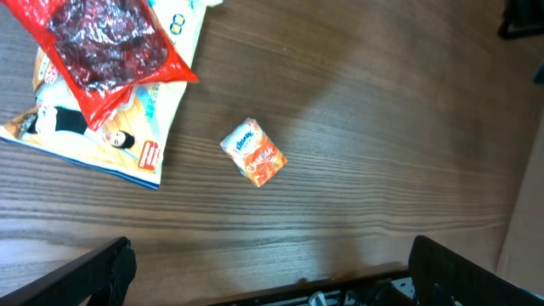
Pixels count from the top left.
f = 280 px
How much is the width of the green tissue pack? I can't spot any green tissue pack.
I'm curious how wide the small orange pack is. 5.1cm
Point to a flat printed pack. (102, 135)
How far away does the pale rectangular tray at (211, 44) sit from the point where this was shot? I don't see the pale rectangular tray anywhere in the frame.
